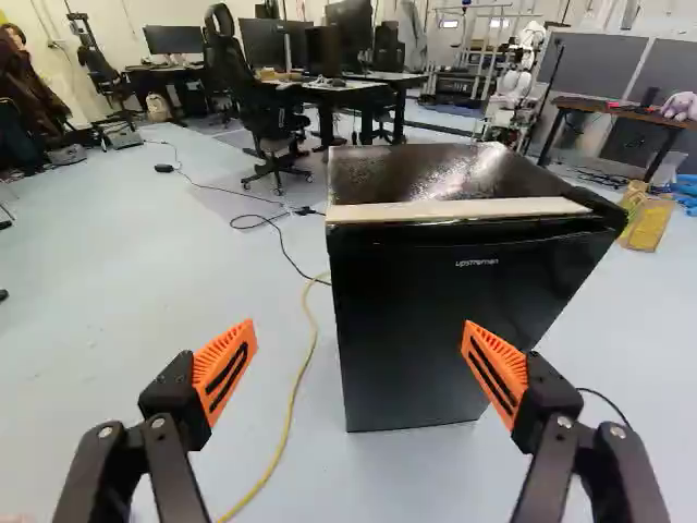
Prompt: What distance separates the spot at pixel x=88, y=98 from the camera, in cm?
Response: 398.0 cm or so.

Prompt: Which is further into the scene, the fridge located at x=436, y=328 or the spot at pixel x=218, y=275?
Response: Looks like the spot at pixel x=218, y=275.

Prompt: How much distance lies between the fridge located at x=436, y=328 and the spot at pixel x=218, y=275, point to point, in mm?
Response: That's roughly 1365 mm.

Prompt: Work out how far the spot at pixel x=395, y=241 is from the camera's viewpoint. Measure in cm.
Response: The depth is 39.3 cm.

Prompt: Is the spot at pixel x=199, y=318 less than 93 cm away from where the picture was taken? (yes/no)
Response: No.

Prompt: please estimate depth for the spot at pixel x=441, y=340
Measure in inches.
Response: 22.0 in from the camera.

